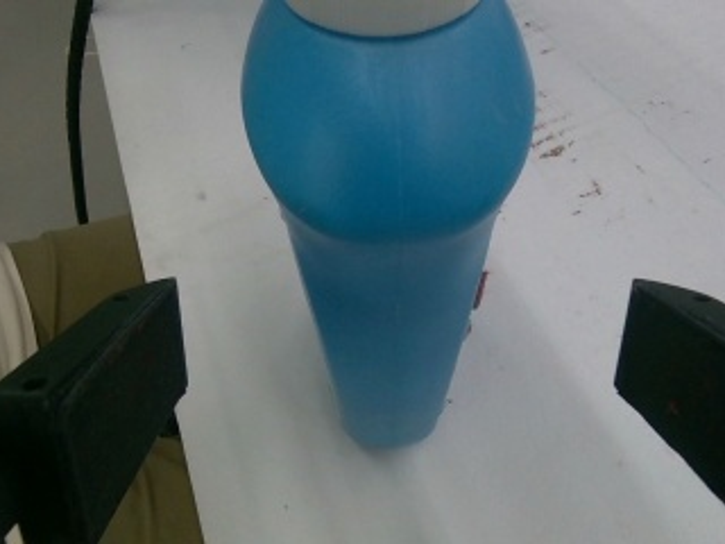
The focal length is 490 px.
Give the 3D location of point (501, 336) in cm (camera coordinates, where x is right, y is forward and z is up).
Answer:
(6.6, 23.4, -3.1)

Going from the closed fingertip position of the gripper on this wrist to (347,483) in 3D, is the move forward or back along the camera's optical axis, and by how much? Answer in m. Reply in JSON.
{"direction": "forward", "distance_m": 0.090}

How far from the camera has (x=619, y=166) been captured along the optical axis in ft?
0.93

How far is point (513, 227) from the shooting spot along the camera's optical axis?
0.26 m

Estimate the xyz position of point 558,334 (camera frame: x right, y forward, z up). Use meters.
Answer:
(0.092, 0.234, -0.029)

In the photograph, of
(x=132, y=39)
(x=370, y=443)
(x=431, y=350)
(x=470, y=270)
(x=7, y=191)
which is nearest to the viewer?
(x=470, y=270)

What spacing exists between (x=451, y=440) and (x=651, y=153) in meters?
0.21

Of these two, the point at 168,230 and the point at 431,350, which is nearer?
the point at 431,350

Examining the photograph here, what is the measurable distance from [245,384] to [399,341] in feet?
0.44

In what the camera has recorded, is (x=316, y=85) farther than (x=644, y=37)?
No

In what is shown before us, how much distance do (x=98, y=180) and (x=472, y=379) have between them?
128.7cm

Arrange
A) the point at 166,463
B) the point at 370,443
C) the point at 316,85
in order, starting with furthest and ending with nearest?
the point at 166,463, the point at 370,443, the point at 316,85

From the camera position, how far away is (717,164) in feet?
0.92

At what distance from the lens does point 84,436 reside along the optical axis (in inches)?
2.47

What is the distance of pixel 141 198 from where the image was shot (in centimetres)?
28.5

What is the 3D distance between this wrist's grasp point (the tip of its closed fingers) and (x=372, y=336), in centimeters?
1.0

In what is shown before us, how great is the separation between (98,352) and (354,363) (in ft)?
0.23

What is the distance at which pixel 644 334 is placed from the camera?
0.297 ft

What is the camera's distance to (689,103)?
0.31 m

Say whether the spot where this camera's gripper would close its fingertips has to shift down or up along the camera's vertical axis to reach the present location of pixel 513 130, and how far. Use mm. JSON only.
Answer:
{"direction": "up", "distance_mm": 29}

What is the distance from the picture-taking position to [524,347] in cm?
23.1

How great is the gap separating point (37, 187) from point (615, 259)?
5.112 feet

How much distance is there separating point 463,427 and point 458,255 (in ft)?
0.48

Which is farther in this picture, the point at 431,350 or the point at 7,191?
the point at 7,191

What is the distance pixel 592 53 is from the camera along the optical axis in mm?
334

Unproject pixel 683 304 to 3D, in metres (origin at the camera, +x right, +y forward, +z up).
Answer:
(0.054, 0.084, -0.006)

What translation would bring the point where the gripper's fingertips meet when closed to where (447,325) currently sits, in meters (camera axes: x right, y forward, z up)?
(0.013, 0.001, -0.006)
